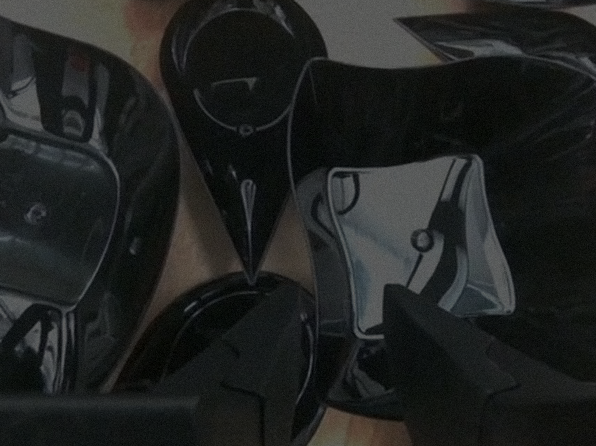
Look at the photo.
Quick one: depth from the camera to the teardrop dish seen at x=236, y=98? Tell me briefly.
Depth: 142 millimeters.

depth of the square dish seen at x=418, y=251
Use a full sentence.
The camera is 142 millimeters from the square dish seen at x=418, y=251.

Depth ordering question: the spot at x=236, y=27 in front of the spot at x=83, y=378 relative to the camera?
No

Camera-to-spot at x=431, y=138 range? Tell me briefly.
That's 143 millimeters.

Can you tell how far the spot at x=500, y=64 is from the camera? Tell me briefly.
I'd say 128 millimeters.

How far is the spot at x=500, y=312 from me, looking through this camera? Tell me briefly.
Looks like 138 millimeters.

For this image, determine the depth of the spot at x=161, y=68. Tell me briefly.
It's roughly 139 millimeters from the lens.

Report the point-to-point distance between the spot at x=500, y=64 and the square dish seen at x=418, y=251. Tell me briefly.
Straight line: 59 millimeters.

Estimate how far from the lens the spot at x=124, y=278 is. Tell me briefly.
122 millimeters or so.

